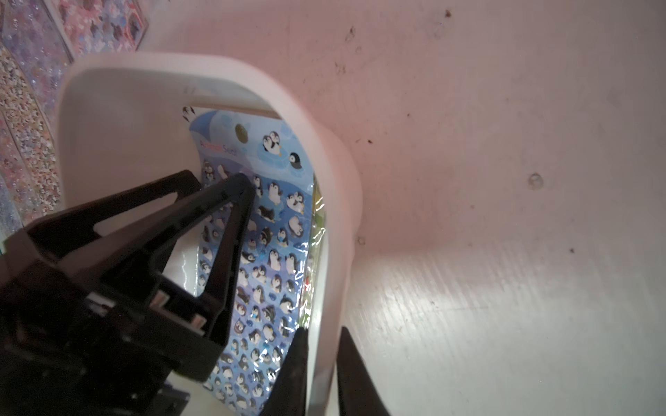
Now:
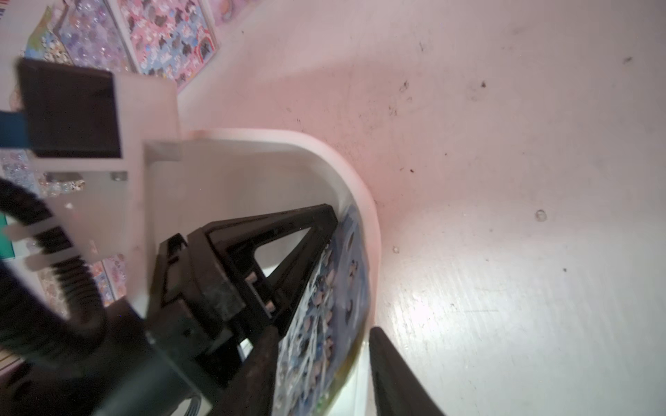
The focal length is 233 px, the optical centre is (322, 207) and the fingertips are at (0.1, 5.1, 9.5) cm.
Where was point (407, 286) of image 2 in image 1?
[378, 283]
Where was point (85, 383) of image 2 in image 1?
out of view
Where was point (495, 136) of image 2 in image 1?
[468, 81]
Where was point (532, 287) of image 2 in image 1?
[530, 276]
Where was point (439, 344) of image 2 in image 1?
[420, 349]
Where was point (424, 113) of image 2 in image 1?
[377, 65]
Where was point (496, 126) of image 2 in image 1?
[467, 69]
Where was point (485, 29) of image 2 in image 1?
out of view
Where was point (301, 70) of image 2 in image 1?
[235, 32]
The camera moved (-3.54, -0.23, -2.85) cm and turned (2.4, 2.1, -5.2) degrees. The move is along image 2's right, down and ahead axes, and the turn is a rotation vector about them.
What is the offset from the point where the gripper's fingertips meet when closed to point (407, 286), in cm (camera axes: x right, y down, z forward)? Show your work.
Same point in image 1: (378, 283)
Lens distortion: small
With the camera's turn undone = (378, 283) rotated by (-2.4, -2.1, 5.2) degrees = (362, 298)
Shift in x = 362 - 407 = -45 px
Pixels from centre = 362 - 322 = 40 px
Depth = (focal length · move right - pixels from centre · move ahead) / shift = (233 · (-3.54) - 40 · (-2.85)) / (-45) = (-824.82 - (-114)) / (-45) = -710.82 / (-45) = 15.8 cm
Right of the camera ≈ 5.8 cm
Down from the camera ≈ 5.0 cm
Offset = (right, down, depth) - fingertips = (5.8, 5.0, 15.8) - (0.1, 5.1, 9.5) = (5.7, -0.1, 6.3) cm
Between the fingers? no
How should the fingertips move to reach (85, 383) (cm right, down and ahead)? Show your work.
Same point in image 1: out of view, so can't triangulate
Estimated depth ≈ 9.5 cm
Right of the camera ≈ -9.7 cm
Down from the camera ≈ 6.7 cm
Offset = (right, down, depth) - fingertips = (-9.7, 6.7, 9.5) - (0.1, 5.1, 9.5) = (-9.8, 1.6, 0.0) cm
Between the fingers? no
